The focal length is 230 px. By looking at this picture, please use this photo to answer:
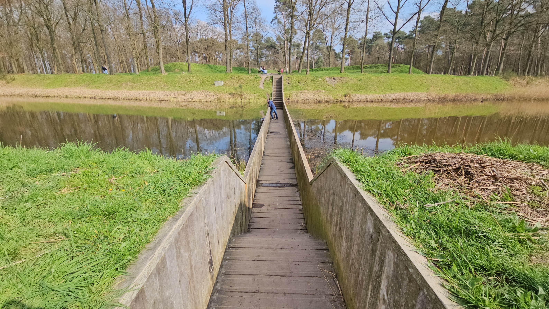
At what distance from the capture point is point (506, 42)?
115 feet

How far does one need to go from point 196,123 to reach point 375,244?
15.5m

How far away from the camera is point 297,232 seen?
213 inches

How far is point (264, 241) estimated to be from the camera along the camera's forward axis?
402cm

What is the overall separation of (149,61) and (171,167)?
4600cm

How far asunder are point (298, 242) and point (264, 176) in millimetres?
4112

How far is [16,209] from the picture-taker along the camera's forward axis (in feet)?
7.08

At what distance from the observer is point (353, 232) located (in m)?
2.65

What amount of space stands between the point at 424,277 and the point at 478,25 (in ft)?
164

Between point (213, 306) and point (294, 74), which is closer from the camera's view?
point (213, 306)

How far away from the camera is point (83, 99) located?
26641 mm

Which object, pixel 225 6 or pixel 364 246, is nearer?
pixel 364 246

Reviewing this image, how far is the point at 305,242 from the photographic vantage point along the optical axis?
13.3ft

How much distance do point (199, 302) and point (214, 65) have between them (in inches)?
1852

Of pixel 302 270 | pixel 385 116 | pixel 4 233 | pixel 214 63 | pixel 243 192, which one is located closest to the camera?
pixel 4 233

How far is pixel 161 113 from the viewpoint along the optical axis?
18984mm

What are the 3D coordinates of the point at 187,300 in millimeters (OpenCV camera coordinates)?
(-842, 1414, 2191)

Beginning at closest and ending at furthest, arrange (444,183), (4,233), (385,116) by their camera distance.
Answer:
(4,233) → (444,183) → (385,116)

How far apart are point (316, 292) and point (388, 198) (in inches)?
62.4

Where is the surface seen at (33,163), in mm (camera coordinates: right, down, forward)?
(-3468, 136, 3271)

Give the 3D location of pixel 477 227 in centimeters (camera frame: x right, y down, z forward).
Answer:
(163, 59, 182)

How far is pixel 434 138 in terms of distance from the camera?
1259 cm

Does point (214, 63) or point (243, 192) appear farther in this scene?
point (214, 63)
